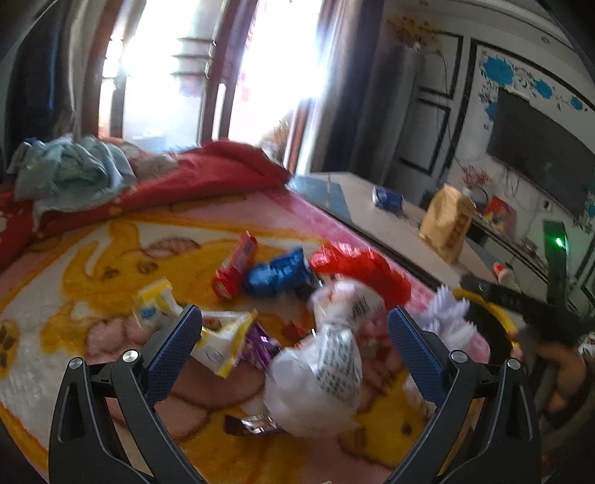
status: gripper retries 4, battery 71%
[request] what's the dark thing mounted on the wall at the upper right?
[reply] It's a flat-screen TV.
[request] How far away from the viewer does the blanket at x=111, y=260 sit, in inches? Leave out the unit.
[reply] 9
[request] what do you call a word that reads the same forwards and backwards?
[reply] It's called a palindrome.
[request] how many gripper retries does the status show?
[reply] 4 retries
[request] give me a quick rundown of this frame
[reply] A gripper is over a bed with a colorful cartoon-print cover and a pile of packets and plastic bags, with windows, a counter and a wall-mounted screen behind.
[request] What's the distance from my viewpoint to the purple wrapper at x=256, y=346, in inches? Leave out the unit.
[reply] 7
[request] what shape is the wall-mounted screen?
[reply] flat rectangle
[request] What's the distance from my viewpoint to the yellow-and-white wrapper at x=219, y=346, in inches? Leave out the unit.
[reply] 6
